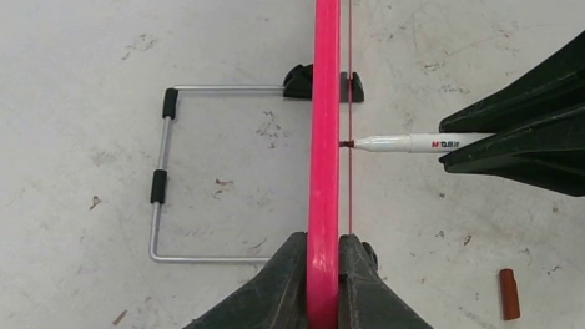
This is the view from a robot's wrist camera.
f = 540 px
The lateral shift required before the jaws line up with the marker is 39 millimeters to the right.
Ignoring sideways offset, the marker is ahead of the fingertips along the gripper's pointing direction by 105 millimeters.
